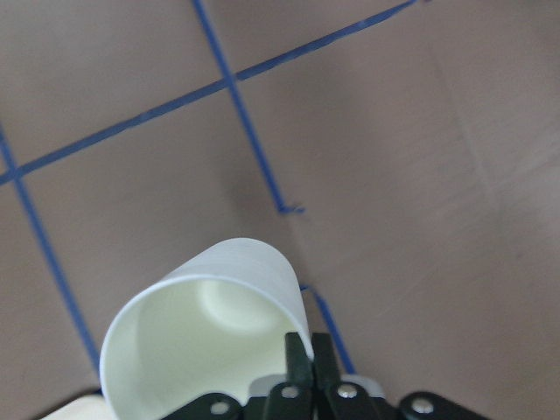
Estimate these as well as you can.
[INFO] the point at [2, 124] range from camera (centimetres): 42.3
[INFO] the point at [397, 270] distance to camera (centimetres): 47.2
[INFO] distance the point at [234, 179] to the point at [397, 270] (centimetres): 21.6
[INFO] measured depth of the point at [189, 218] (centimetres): 44.5
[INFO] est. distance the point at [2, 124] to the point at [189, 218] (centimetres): 21.6
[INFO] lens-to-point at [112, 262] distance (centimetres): 43.6
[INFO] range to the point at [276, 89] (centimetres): 45.2
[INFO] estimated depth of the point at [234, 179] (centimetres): 44.9
